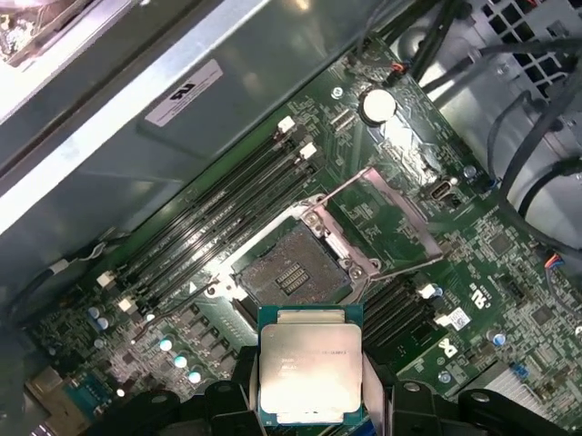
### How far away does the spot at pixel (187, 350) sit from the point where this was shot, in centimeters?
In this image, the depth of the spot at pixel (187, 350) is roughly 24.7 centimeters.

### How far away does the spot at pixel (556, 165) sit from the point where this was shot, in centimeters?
In this image, the depth of the spot at pixel (556, 165) is roughly 24.7 centimeters.

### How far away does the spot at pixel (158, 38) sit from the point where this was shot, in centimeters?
In this image, the depth of the spot at pixel (158, 38) is roughly 8.5 centimeters.

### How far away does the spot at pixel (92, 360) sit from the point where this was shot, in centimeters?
In this image, the depth of the spot at pixel (92, 360) is roughly 24.7 centimeters.

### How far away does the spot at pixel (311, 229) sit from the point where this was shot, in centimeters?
In this image, the depth of the spot at pixel (311, 229) is roughly 23.8 centimeters.

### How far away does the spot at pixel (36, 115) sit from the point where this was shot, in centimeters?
In this image, the depth of the spot at pixel (36, 115) is roughly 8.5 centimeters.

